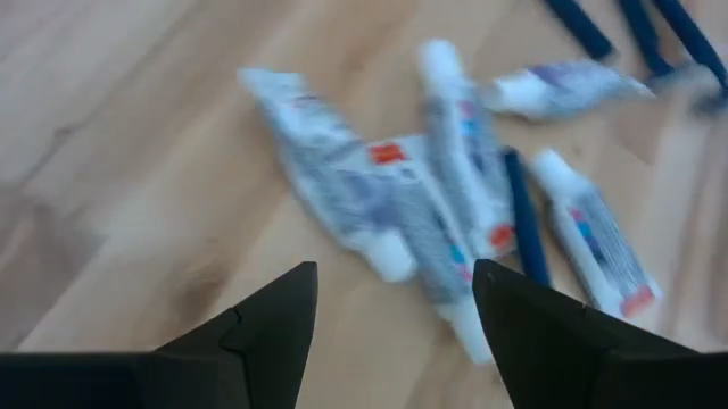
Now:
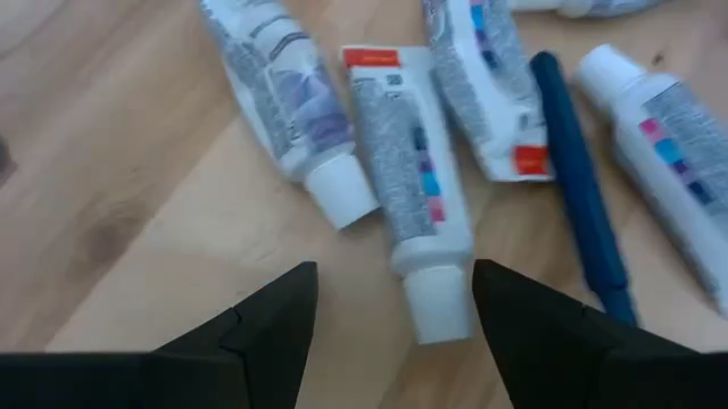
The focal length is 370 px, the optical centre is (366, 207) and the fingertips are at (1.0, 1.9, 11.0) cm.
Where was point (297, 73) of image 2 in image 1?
[355, 173]
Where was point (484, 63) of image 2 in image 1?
[473, 164]
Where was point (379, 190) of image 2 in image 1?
[416, 259]
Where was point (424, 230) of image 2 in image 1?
[459, 289]
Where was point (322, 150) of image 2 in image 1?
[381, 233]
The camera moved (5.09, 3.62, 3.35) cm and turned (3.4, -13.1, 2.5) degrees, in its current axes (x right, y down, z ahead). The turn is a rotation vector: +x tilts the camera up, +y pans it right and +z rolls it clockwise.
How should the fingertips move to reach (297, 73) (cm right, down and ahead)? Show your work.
Match in image 1: (355, 173)
Lens distortion: small
Without the rotation = (355, 173) rotated by (-3.4, 13.1, -2.5) degrees = (439, 193)
Parallax in x = 439 - 297 = 142 px
Pixels from centre = 439 - 366 = 73 px
Depth = (focal length × move right - pixels from centre × move ahead) / parallax = (370 × 5.09 - 73 × 3.35) / 142 = (1883.3 - 244.55) / 142 = 1638.75 / 142 = 11.5 cm
Right of the camera = (x - centre x) × depth / focal length = (297 - 366) × 11.5 / 370 = -2.1 cm
Down from the camera = (y - centre y) × depth / focal length = (73 - 207) × 11.5 / 370 = -4.2 cm
Offset = (right, down, depth) - fingertips = (-2.1, -4.2, 11.5) - (1.0, 1.9, 11.0) = (-3.1, -6.1, 0.5) cm
Would closing now pinch that exact spot? no
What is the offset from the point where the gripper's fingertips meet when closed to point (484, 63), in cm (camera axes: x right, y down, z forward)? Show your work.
Match in image 1: (473, 164)
Lens distortion: small
Without the rotation = (473, 164) rotated by (-3.4, 13.1, -2.5) degrees = (570, 176)
Parallax in y = 176 - 63 = 113 px
Pixels from centre = 176 - 207 = -31 px
Depth = (focal length × move down - pixels from centre × move ahead) / parallax = (370 × 3.62 - (-31) × 3.35) / 113 = (1339.4 - (-103.85)) / 113 = 1443.25 / 113 = 12.8 cm
Right of the camera = (x - centre x) × depth / focal length = (484 - 366) × 12.8 / 370 = 4.1 cm
Down from the camera = (y - centre y) × depth / focal length = (63 - 207) × 12.8 / 370 = -5.0 cm
Offset = (right, down, depth) - fingertips = (4.1, -5.0, 12.8) - (1.0, 1.9, 11.0) = (3.1, -6.9, 1.8) cm
Would closing now pinch that exact spot? no
